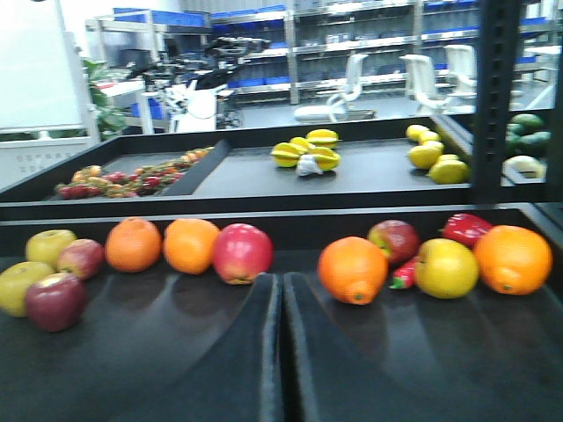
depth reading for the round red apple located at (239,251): 65.5cm.
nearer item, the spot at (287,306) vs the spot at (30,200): The spot at (287,306).
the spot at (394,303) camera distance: 61.4cm.
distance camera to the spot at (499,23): 67.2cm.
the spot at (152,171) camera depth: 135.9cm.
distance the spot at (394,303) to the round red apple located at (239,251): 23.5cm.
